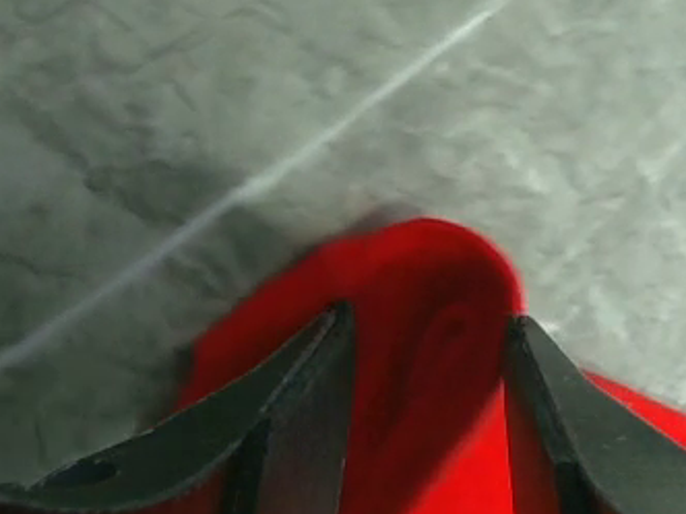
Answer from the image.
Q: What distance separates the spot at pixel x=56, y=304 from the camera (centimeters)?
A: 12.1 cm.
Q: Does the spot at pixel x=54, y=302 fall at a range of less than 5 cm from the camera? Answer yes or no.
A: No.
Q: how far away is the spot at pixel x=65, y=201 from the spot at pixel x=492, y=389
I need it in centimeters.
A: 9.4 cm.
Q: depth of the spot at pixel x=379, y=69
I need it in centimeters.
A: 14.5 cm.
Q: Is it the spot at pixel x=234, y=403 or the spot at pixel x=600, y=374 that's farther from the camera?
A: The spot at pixel x=600, y=374.
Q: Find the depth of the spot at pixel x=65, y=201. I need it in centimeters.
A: 11.6 cm.
